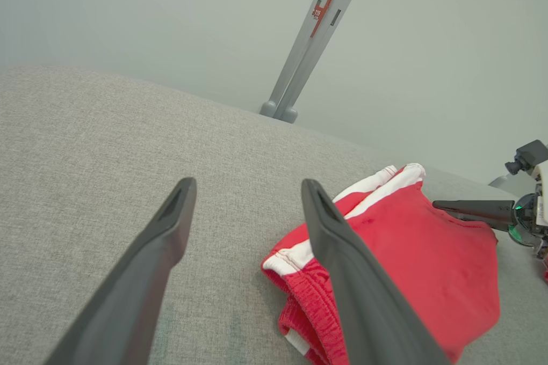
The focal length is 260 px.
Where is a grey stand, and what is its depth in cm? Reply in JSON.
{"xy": [305, 52], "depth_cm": 63.9}
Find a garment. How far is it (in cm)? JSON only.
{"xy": [412, 251], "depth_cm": 26.4}
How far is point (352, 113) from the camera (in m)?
0.76
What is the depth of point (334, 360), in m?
0.15
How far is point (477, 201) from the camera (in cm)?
31.1
